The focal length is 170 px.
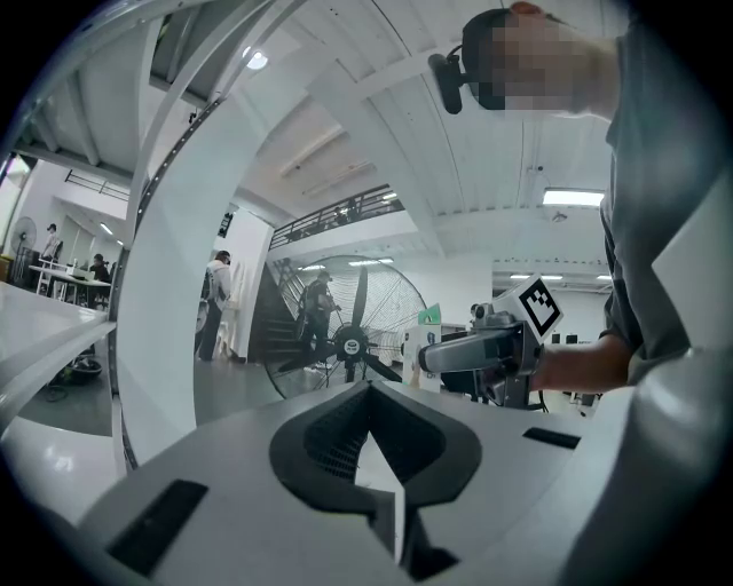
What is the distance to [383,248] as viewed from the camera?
148.77 inches

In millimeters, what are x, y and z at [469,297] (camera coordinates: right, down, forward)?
(1974, 80, 3027)

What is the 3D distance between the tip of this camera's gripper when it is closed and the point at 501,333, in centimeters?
13.9

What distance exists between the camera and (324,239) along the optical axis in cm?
353.0

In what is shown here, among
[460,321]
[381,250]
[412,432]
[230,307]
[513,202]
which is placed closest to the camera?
[412,432]

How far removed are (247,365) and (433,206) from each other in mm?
3580

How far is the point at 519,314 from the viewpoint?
0.498ft

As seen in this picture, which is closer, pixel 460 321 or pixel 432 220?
pixel 432 220

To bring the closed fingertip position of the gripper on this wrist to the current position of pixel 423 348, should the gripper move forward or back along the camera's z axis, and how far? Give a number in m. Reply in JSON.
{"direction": "forward", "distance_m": 0.045}

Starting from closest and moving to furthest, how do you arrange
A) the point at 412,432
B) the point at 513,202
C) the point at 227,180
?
the point at 412,432, the point at 227,180, the point at 513,202

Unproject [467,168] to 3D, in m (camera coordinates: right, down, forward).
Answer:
(1.111, -1.360, 1.483)

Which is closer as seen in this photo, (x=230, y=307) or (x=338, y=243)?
(x=230, y=307)

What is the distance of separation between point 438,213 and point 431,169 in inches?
32.86

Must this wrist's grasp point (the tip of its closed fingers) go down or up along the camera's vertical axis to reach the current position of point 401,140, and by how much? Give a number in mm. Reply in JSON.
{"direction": "up", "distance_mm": 1551}

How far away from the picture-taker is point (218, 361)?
1.97 metres

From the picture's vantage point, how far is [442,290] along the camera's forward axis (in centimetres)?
328.8

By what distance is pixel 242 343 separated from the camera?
2074mm

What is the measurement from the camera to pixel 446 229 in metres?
2.48

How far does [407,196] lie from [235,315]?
9.672 feet

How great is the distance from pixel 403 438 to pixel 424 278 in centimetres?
366.5

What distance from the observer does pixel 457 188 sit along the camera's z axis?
1806mm

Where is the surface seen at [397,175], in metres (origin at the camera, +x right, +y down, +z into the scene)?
(0.331, -1.221, 1.576)

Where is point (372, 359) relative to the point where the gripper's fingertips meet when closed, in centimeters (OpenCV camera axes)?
(2.3, 26.3, 66.9)

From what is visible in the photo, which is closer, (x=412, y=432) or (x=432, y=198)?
(x=412, y=432)

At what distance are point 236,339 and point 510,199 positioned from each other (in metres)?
4.24

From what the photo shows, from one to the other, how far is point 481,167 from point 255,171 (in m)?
5.93

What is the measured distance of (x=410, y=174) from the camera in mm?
1697
